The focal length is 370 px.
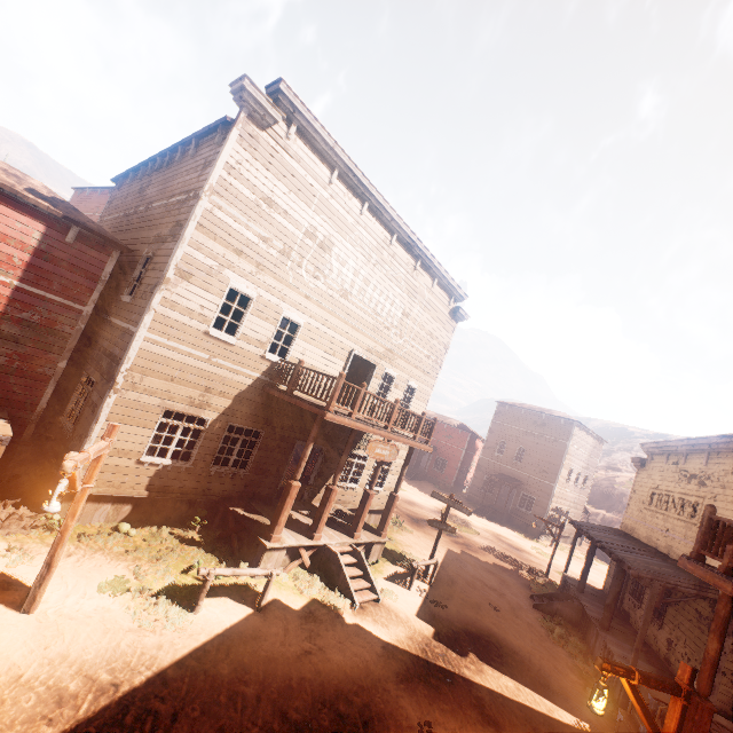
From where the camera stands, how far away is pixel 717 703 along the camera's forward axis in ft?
32.4

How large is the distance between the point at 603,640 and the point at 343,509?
33.4 feet

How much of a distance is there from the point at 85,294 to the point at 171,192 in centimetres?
402

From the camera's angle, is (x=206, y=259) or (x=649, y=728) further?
(x=206, y=259)

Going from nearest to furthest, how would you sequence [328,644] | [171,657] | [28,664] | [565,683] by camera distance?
[28,664] → [171,657] → [328,644] → [565,683]

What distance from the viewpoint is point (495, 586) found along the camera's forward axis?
54.0ft

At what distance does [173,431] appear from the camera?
671 inches

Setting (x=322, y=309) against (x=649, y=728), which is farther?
(x=322, y=309)

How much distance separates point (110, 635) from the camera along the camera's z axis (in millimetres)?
6422

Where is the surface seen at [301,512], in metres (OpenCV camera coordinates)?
(-2.33, 5.25, 13.18)

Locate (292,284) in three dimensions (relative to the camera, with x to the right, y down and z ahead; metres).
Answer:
(-2.44, -2.70, 12.09)

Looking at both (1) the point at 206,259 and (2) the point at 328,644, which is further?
(1) the point at 206,259

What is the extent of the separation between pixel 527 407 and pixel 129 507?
1408 inches

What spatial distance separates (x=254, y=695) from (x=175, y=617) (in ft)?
7.31

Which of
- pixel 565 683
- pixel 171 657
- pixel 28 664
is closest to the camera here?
pixel 28 664

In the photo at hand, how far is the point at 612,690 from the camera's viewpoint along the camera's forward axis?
10.9 metres

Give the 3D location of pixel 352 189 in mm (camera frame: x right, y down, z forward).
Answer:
(-511, -6314, 13078)

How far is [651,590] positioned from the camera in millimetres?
10758

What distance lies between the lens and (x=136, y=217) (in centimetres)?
1313

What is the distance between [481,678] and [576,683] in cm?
393

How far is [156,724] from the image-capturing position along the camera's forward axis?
5.27 metres

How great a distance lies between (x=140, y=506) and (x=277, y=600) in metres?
4.59

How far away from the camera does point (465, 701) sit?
8250mm
